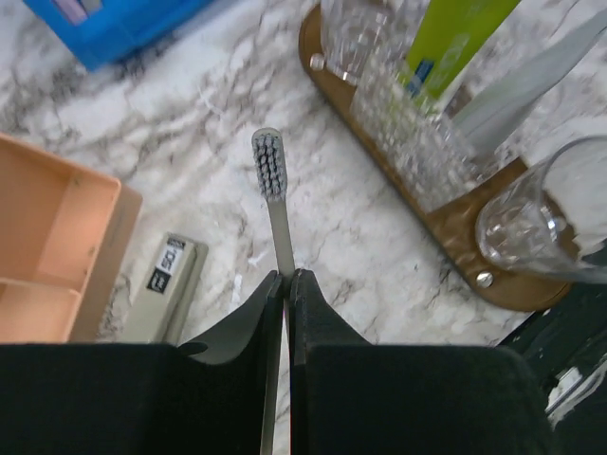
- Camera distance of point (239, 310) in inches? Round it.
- Looks like 4in.
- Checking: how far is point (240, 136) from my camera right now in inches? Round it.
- It's roughly 12in from the lens.
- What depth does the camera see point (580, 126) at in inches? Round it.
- About 13in.
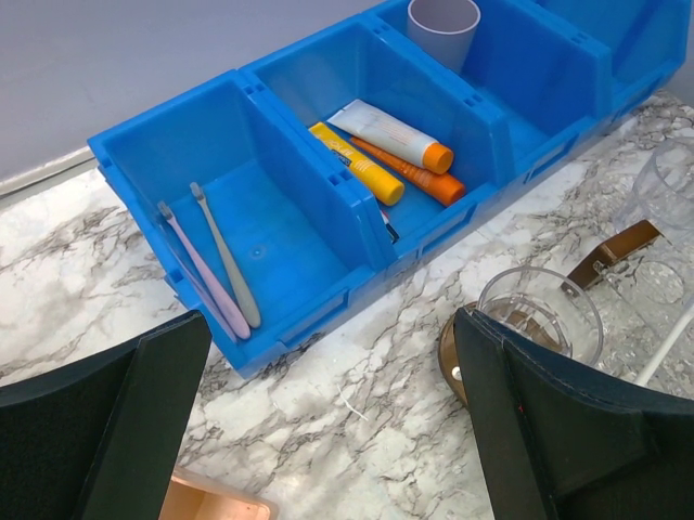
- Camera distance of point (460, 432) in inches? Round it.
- Looks like 14in.
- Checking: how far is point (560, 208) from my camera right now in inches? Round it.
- It's roughly 18in from the lens.
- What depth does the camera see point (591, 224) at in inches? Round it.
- About 18in.
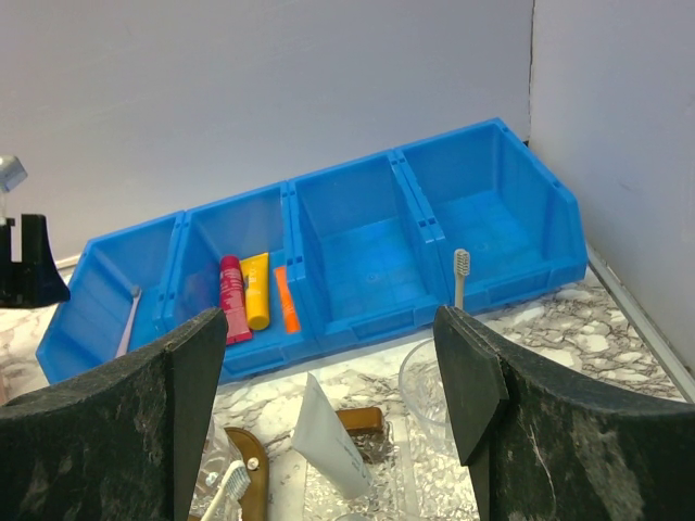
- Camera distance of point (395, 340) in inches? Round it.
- Looks like 20in.
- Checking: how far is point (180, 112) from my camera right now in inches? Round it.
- It's roughly 25in from the lens.
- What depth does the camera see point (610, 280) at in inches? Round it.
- About 20in.
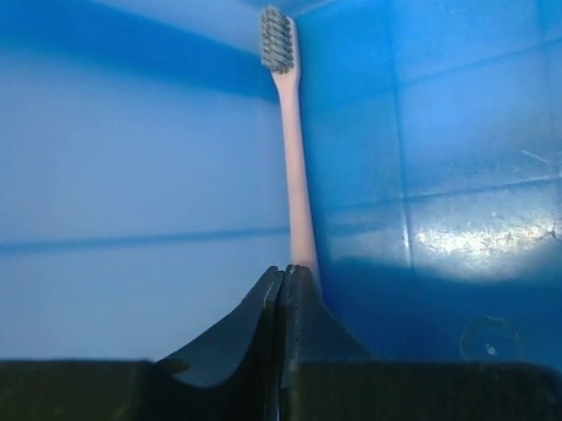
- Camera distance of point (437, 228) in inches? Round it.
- Looks like 5in.
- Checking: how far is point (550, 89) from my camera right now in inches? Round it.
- It's roughly 4in from the lens.
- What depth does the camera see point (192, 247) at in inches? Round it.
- About 5in.
